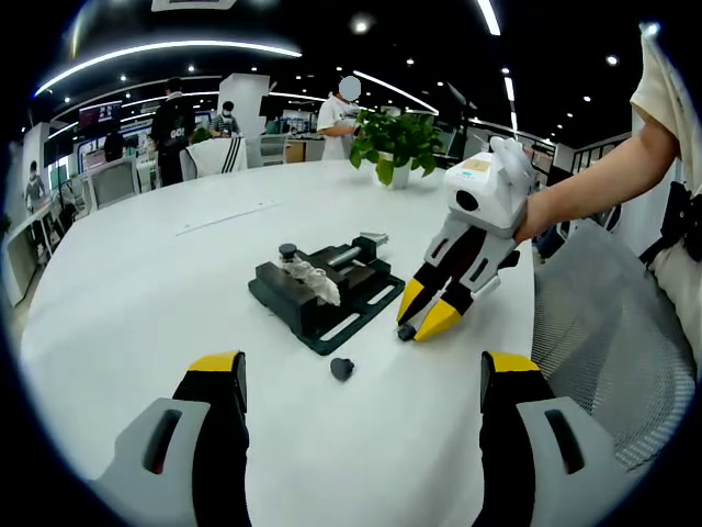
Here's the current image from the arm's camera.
Find which of the spot at pixel (332, 156) and the spot at pixel (505, 302) lies farther from the camera.
the spot at pixel (332, 156)
Distance from camera to the spot at pixel (411, 258) minus distance to the spot at pixel (544, 368): what is it?
18.0 cm
Is the loose stopper at (341, 370) nearer to the point the photo was taken from than the spot at pixel (542, 325)? True or false?
true
Between the loose stopper at (341, 370) and the spot at pixel (505, 302), how far is it?
25.1 cm
I need to know which of the spot at pixel (200, 99) and the spot at pixel (252, 259) is farther from the camera.
the spot at pixel (200, 99)
